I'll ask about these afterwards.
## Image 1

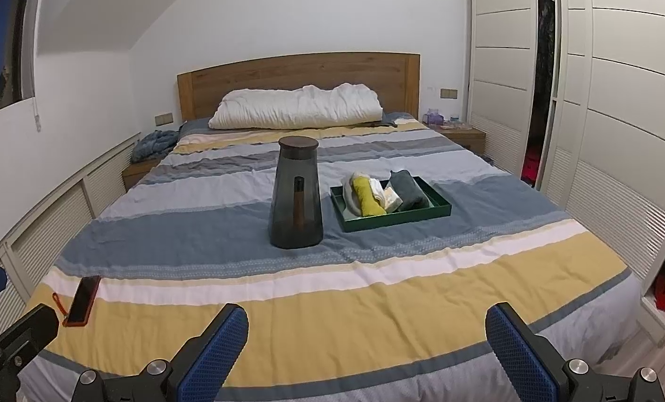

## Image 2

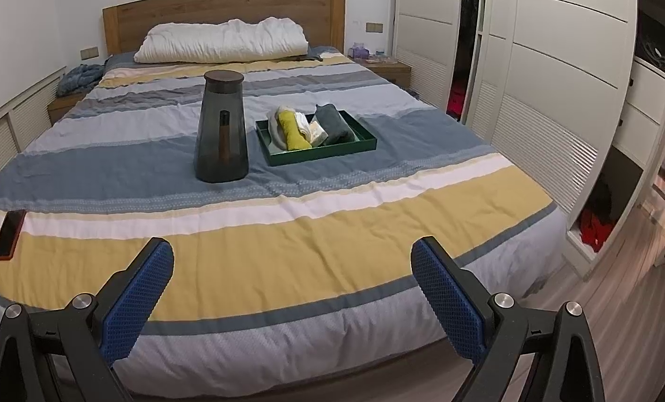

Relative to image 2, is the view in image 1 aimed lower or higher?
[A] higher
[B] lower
A
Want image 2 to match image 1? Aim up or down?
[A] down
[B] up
B
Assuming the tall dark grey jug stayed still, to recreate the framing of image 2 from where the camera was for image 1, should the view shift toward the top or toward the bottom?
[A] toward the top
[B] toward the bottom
B
